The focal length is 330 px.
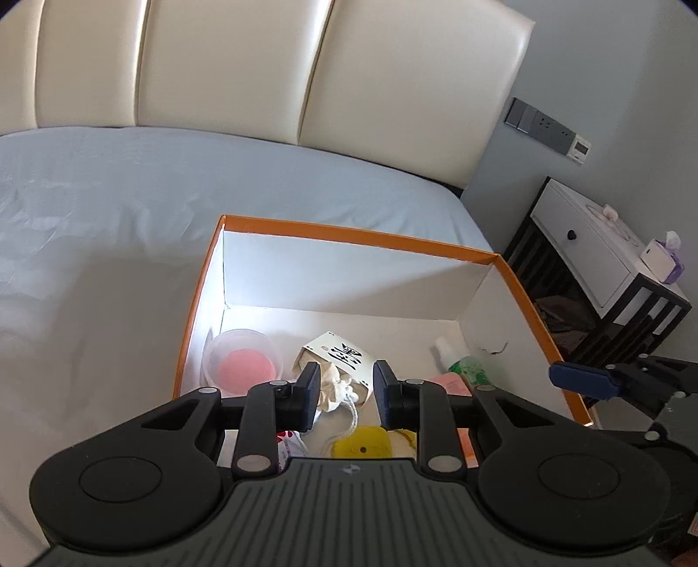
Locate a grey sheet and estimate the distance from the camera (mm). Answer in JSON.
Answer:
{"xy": [175, 196], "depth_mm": 477}

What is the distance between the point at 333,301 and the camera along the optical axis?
36.3 centimetres

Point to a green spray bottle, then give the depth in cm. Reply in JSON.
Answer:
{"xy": [468, 364], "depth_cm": 30.7}

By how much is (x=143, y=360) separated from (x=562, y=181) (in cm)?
116.6

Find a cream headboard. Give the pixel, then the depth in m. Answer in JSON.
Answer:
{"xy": [262, 66], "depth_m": 0.601}

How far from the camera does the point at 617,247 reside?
565mm

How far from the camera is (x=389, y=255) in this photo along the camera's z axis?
0.326 metres

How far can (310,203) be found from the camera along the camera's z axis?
0.554 metres

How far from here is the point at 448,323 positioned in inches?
16.11

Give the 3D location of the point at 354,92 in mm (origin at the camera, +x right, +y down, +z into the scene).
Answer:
(10, -456, 653)

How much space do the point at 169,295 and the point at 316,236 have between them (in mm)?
190

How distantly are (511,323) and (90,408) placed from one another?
426 millimetres

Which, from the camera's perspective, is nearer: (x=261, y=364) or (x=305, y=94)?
(x=261, y=364)

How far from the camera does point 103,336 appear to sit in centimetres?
26.9

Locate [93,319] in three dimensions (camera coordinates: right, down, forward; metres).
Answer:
(-0.283, 0.032, 0.277)

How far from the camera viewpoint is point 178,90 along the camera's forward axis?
0.616m

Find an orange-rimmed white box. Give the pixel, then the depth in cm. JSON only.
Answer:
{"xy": [357, 238], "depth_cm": 30.7}

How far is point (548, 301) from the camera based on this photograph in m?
1.040

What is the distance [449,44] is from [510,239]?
68.6cm

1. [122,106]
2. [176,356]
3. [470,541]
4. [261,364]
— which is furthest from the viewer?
[122,106]

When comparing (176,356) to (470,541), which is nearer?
(470,541)
